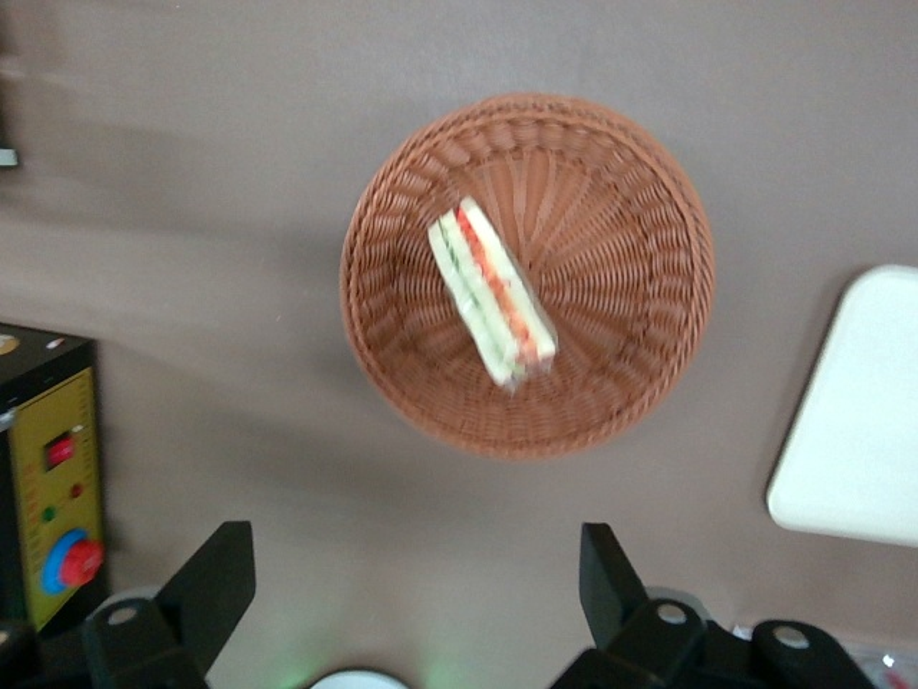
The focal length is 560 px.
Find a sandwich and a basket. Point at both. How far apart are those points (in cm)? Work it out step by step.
Sandwich: at (491, 292), depth ~ 40.2 cm
Basket: at (631, 188), depth ~ 44.1 cm
Offset in the image plane ~ 14.3 cm
Depth offset = 44.1 - 40.2 = 3.9 cm
Distance = sqrt(offset in the image plane**2 + depth offset**2) = sqrt(14.3**2 + 3.9**2) = 14.8 cm
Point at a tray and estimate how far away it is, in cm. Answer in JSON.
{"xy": [861, 416], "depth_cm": 52.4}
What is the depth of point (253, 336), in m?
0.516
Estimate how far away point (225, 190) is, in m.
0.472
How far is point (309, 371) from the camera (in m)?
0.527
